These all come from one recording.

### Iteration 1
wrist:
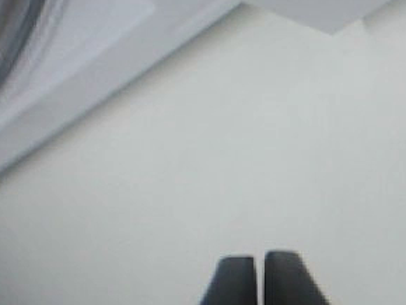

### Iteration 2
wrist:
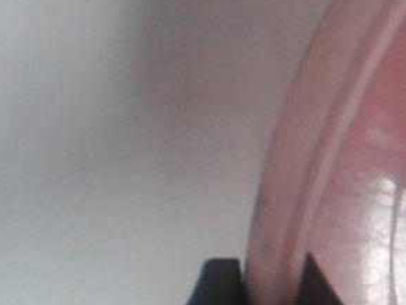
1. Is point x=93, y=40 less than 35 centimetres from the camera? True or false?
true
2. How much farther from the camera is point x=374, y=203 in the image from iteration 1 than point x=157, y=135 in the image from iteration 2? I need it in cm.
5.5 centimetres
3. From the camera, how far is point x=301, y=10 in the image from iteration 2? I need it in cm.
18.0 centimetres
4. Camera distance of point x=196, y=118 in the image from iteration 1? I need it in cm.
29.0 centimetres
